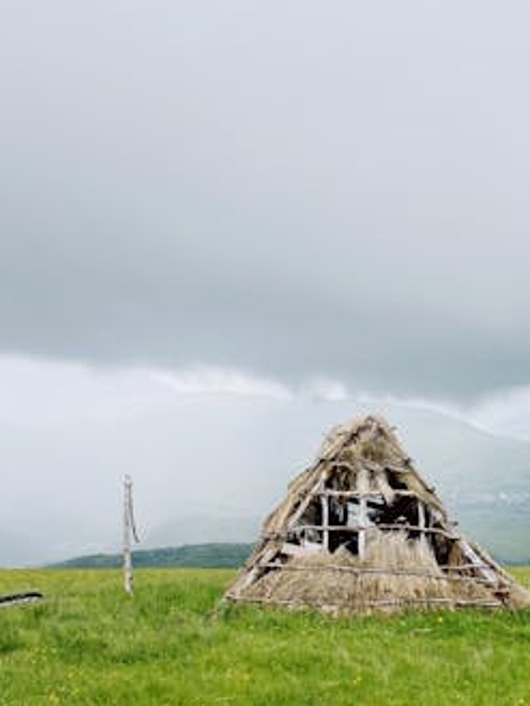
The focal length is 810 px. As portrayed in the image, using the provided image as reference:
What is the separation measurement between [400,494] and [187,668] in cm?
1210

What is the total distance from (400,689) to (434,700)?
3.36 ft

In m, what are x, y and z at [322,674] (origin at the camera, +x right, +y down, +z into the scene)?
(1.50, 8.29, 20.59)

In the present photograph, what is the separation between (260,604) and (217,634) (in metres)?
3.72

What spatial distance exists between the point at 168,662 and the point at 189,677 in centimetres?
178

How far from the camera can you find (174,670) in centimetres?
2148

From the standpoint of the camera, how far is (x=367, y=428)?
3326cm

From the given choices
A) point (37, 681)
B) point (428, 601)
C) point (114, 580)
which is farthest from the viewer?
point (114, 580)

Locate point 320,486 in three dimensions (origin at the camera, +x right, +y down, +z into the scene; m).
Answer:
(2.24, 5.43, 31.86)

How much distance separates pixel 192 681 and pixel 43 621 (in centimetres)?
924

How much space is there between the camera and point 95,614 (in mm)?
28546

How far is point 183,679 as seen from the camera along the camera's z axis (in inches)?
811

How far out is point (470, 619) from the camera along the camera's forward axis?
26.2m

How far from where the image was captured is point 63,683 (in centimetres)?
2079

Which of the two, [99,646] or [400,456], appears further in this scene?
[400,456]

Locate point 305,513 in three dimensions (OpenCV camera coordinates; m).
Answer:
(1.69, 6.68, 32.64)

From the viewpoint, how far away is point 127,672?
2127cm

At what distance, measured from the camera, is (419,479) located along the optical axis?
3156cm

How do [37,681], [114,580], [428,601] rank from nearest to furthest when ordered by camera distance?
[37,681]
[428,601]
[114,580]

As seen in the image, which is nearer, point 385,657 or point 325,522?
point 385,657

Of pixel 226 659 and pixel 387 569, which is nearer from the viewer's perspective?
pixel 226 659

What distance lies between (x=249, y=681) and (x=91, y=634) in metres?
7.08

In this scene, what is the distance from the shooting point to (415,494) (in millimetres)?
31427
